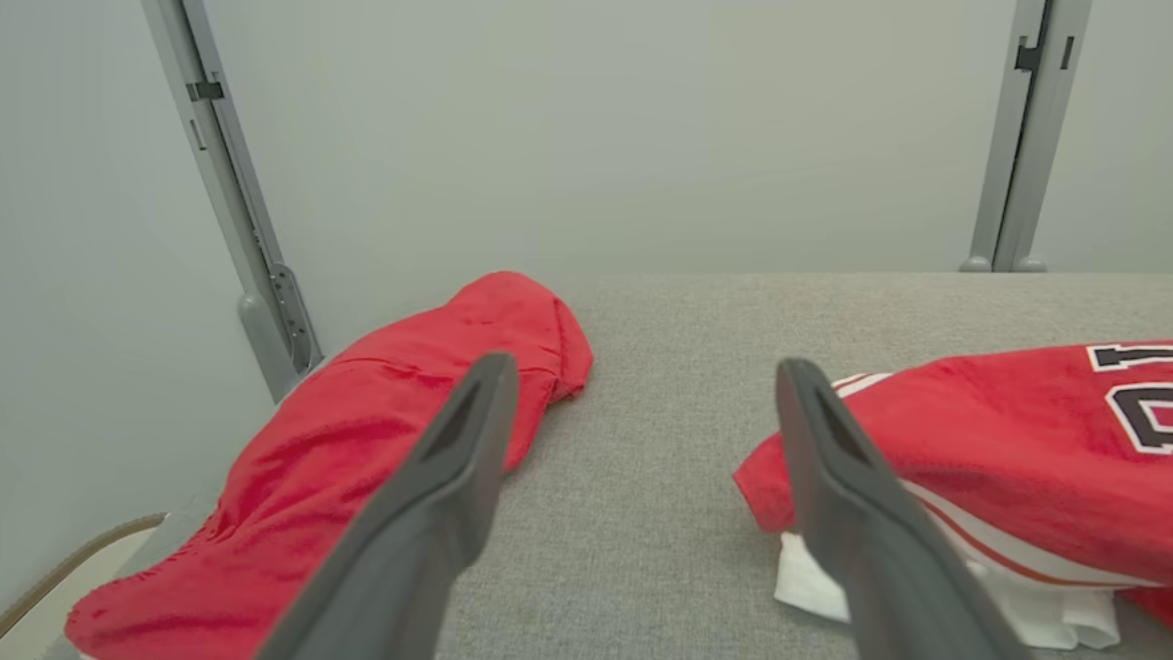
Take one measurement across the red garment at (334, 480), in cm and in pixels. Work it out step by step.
Actual size ≈ 25.5 cm
Edges: (101, 659), (565, 304)
Size in pixels = √((565 - 101)² + (659 - 304)²) = 584 px
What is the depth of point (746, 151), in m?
0.799
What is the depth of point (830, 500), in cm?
8.1
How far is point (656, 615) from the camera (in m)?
0.240
